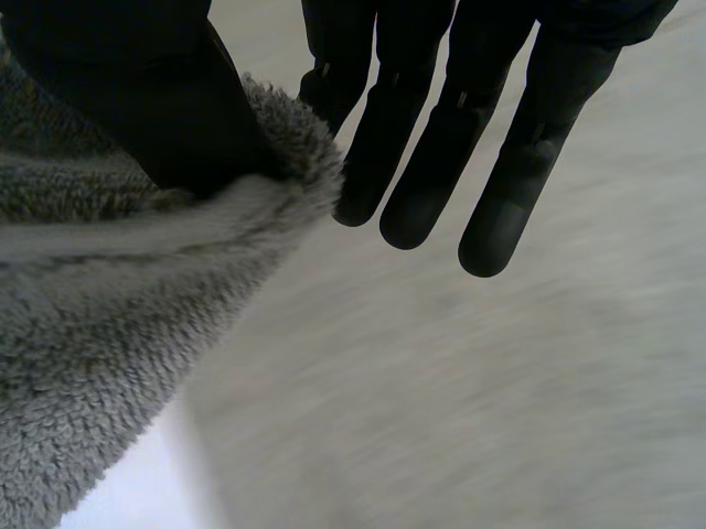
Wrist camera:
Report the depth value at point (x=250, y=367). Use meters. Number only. 0.582
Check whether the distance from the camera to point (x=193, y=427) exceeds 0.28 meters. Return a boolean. true
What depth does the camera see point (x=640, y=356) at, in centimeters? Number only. 51.6
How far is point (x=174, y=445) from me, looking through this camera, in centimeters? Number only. 51.8
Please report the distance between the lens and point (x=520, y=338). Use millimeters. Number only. 537
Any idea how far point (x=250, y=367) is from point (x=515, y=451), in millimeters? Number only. 348
